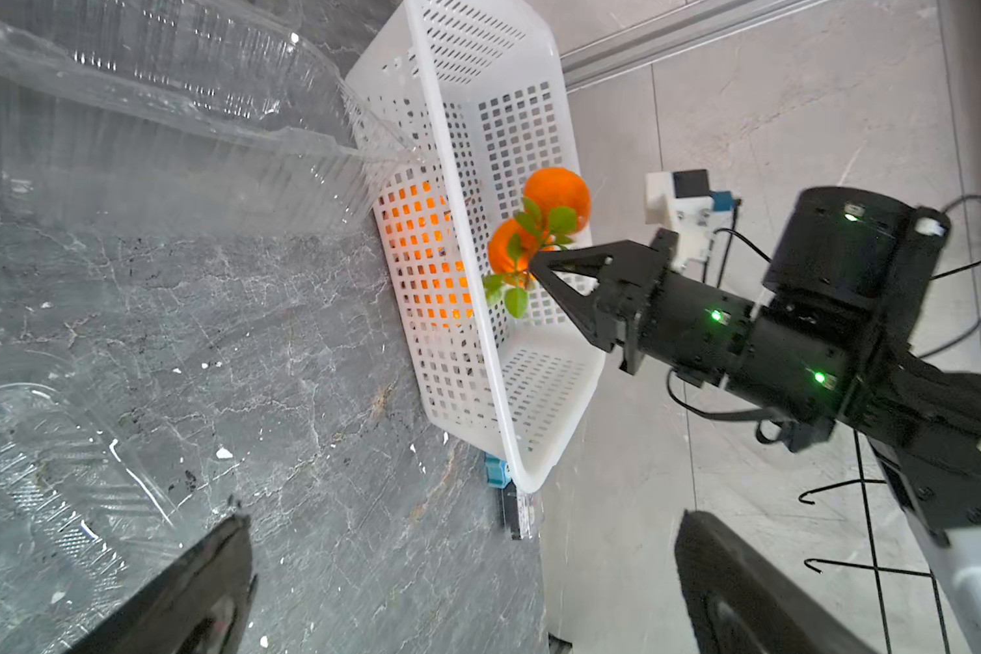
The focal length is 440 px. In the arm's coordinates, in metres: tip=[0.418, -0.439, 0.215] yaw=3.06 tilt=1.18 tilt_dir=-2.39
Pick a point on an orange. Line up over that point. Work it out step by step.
Orange: pixel (555, 188)
Spot straight below the gripper: (100, 489)
Gap right in the image ~ 0.208 m
Gap up in the image ~ 0.197 m
Image right, in the arm's axes = (cos(yaw), sin(yaw)) = (cos(3.06), sin(3.06)) = (-0.997, 0.082)
Image up, in the arm's axes = (-sin(yaw), cos(yaw)) = (-0.082, -0.997)
Move = gap right * image right + gap up * image up = 0.208 * (-0.997, 0.082) + 0.197 * (-0.082, -0.997) = (-0.224, -0.179) m
New position = tip + move = (0.418, -0.439) + (-0.224, -0.179) = (0.194, -0.618) m
Distance to move = sqrt((-0.224)**2 + (-0.179)**2) = 0.287 m
Already lined up (within 0.02 m)? 0.287 >= 0.02, so no
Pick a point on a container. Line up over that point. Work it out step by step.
Container: pixel (455, 74)
Spot straight below the gripper: (100, 489)
Gap right in the image ~ 0.198 m
Gap up in the image ~ 0.334 m
Image right, in the arm's axes = (cos(yaw), sin(yaw)) = (cos(3.06), sin(3.06)) = (-0.997, 0.082)
Image up, in the arm's axes = (-sin(yaw), cos(yaw)) = (-0.082, -0.997)
Move = gap right * image right + gap up * image up = 0.198 * (-0.997, 0.082) + 0.334 * (-0.082, -0.997) = (-0.225, -0.317) m
New position = tip + move = (0.418, -0.439) + (-0.225, -0.317) = (0.193, -0.756) m
Distance to move = sqrt((-0.225)**2 + (-0.317)**2) = 0.389 m
Already lined up (within 0.02 m)? 0.389 >= 0.02, so no
